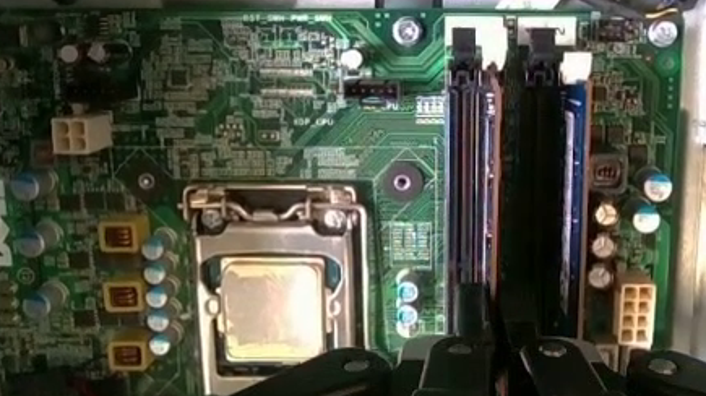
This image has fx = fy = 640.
the square silver processor at column 275, row 296 width estimate = 3.1 centimetres.
